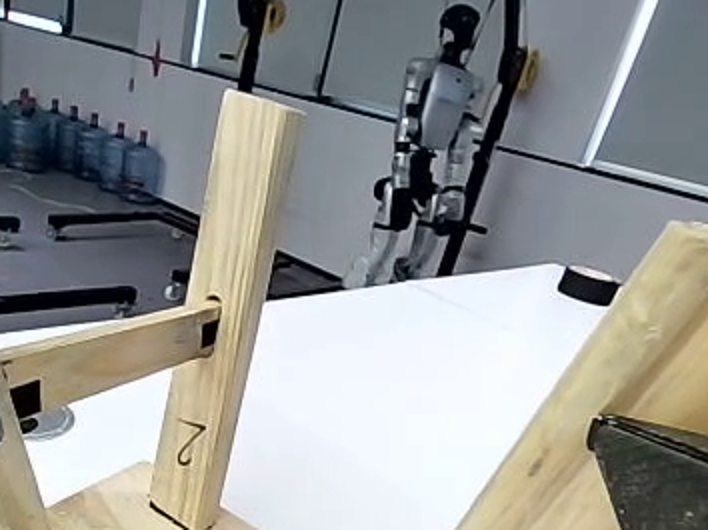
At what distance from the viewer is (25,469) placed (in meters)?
0.181

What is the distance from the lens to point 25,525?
0.190 metres

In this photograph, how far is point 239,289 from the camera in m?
0.262

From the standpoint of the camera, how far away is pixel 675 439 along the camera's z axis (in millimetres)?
79

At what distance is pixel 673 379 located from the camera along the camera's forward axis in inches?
3.78

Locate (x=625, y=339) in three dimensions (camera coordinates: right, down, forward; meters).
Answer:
(0.043, 0.012, 0.099)

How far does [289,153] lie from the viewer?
24.4cm

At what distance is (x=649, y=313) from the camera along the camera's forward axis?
9.7 cm

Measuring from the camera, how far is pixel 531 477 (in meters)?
0.105

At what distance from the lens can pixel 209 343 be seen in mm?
269
